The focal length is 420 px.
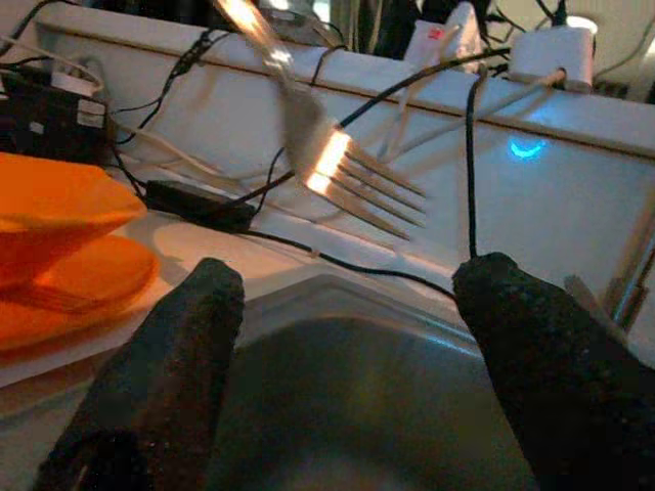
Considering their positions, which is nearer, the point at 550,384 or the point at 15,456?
the point at 550,384

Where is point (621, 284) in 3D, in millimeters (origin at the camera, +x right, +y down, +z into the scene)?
(247, 36, 343)

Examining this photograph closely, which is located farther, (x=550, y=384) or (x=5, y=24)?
(x=5, y=24)

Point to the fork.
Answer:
[328,154]

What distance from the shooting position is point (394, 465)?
1.198ft

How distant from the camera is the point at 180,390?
62 millimetres

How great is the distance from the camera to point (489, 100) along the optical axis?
1.234 ft

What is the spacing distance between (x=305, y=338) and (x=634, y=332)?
1.023 feet

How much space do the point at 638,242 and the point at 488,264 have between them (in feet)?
1.095

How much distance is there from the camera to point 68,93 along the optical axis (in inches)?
21.81

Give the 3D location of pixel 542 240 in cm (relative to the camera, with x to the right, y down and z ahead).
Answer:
(21.0, -0.1, 39.9)

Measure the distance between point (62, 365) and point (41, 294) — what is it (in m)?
0.066

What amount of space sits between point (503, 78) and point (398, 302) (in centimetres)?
23.5

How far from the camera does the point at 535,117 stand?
37.9 cm

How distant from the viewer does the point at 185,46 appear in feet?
1.779

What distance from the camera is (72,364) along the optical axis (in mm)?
191

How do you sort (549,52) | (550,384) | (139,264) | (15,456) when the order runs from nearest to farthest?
(550,384) → (15,456) → (139,264) → (549,52)

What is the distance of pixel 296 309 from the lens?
338mm
